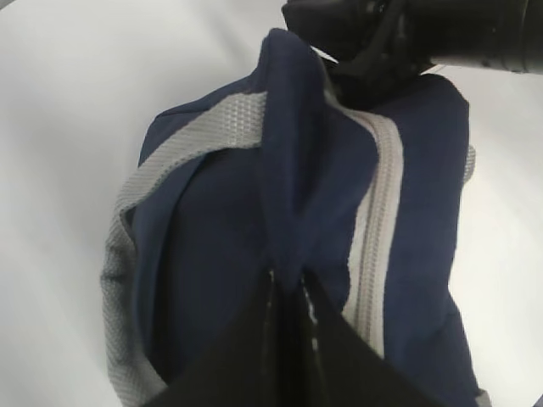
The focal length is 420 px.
The vector from the surface at (172, 36) to the surface at (13, 122) has a length of 15 cm.
The estimated depth of the surface at (498, 369) from the camera is 38 cm.
The surface at (467, 188) lies at roughly 40 cm from the camera.
